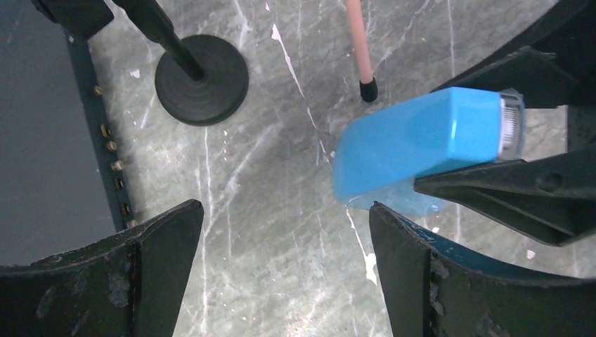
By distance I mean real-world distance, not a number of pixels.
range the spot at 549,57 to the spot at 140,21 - 265mm.
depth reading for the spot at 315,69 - 363mm.
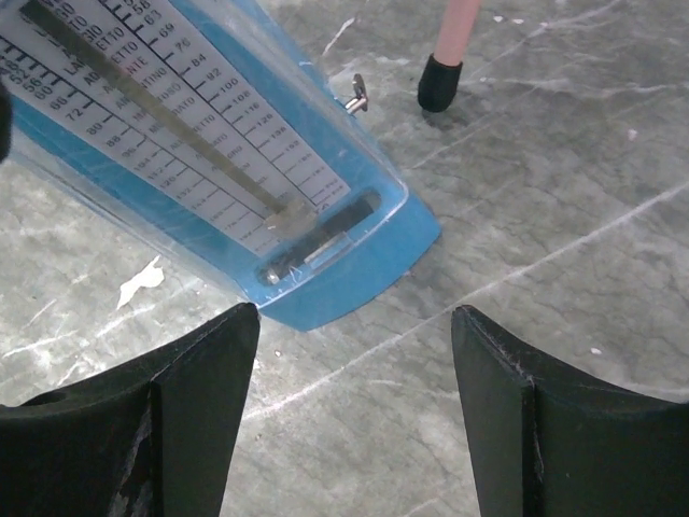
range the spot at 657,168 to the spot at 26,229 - 361mm.
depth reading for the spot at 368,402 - 234mm.
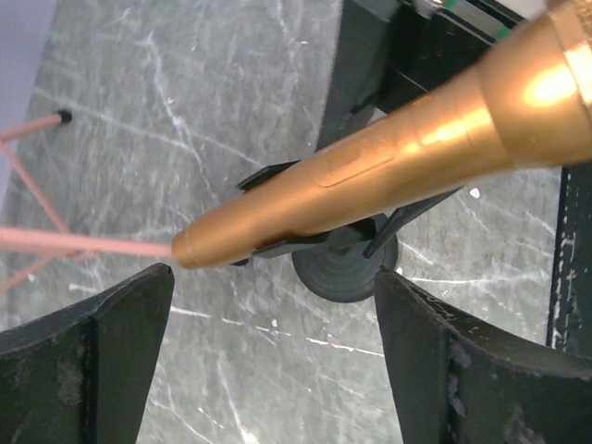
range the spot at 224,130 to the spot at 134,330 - 407mm.
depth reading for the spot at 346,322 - 409mm.
